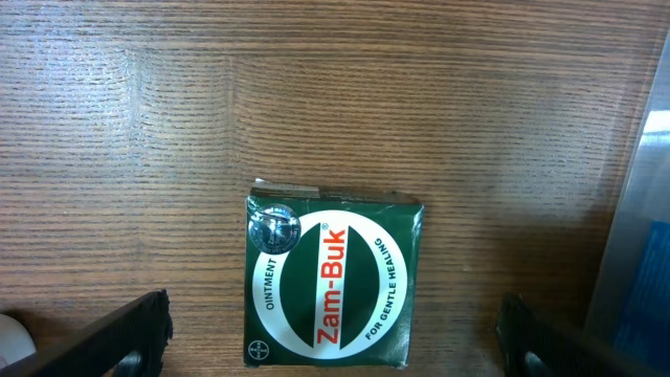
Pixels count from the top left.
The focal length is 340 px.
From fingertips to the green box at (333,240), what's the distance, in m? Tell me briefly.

The green box at (333,240) lies roughly 0.031 m from the fingertips.

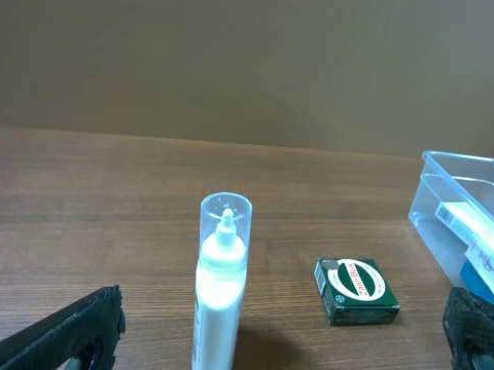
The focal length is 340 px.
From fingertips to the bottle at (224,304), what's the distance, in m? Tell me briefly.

The bottle at (224,304) lies roughly 0.097 m from the fingertips.

